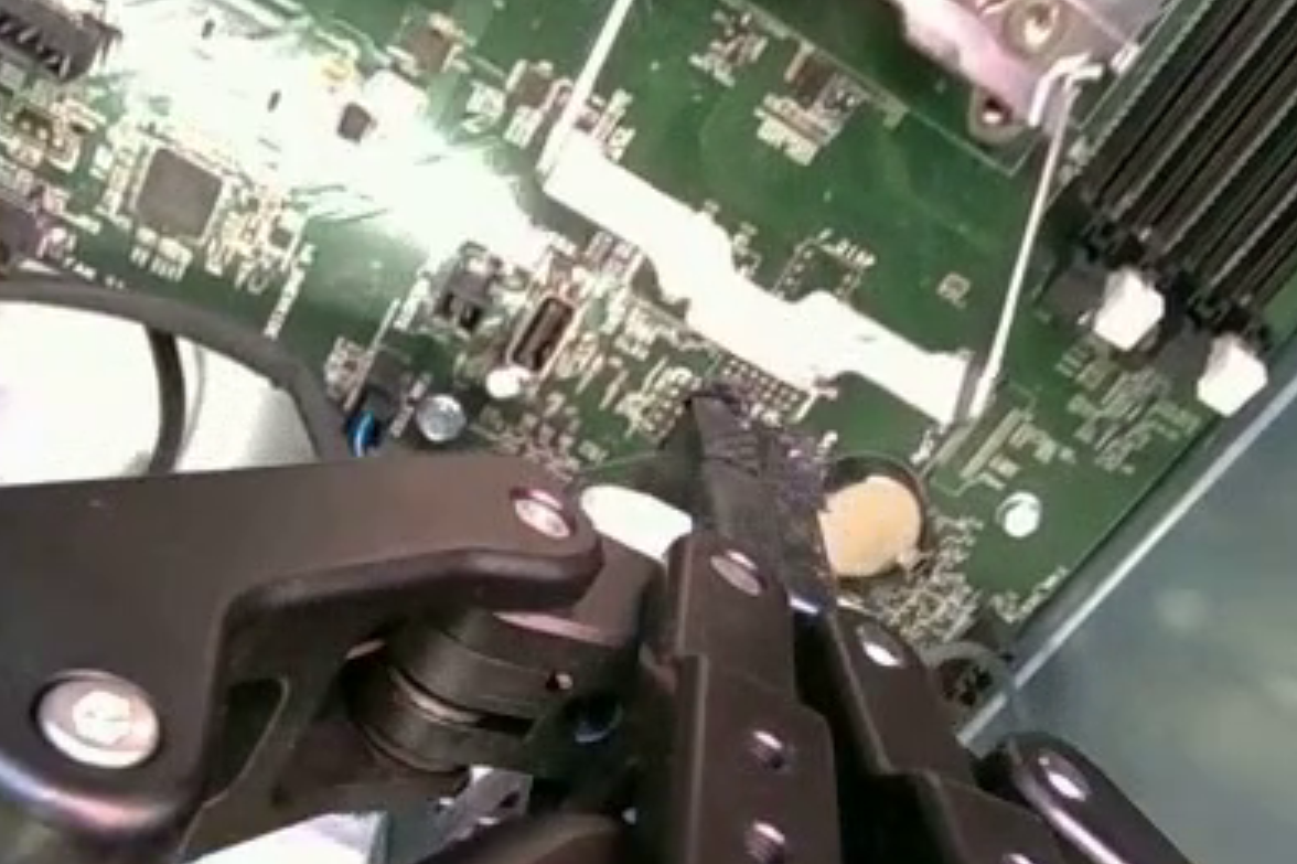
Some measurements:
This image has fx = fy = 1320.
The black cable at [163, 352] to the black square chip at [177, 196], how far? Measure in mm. 29 mm
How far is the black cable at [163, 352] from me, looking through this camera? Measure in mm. 220 mm
